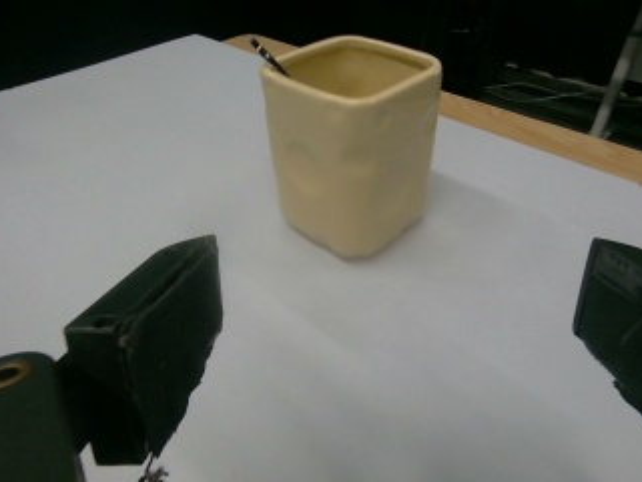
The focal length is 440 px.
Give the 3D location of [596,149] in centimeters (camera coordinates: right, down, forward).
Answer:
(27.2, -9.0, 40.8)

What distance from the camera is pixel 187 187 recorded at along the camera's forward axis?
1.164 ft

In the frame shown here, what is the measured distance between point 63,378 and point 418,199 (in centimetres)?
24.4

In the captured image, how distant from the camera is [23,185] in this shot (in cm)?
37.0

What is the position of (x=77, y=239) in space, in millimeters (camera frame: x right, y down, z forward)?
(-168, -1, 315)

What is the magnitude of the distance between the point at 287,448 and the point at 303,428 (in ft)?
0.04

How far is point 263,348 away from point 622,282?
0.625 feet

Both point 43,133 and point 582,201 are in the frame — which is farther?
point 43,133

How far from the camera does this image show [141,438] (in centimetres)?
7.0

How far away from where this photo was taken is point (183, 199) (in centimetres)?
34.3

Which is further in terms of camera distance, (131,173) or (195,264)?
(131,173)

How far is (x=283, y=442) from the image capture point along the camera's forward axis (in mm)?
199

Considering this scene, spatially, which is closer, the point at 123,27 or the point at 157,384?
the point at 157,384

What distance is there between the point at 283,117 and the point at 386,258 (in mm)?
109

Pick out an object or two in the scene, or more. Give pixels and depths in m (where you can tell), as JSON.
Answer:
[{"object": "thin dark stick", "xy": [267, 57]}, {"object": "cup", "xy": [354, 143], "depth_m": 0.220}]

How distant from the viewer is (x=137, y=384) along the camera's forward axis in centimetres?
6.7

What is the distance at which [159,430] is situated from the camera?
7.2 centimetres

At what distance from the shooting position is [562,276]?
262 millimetres
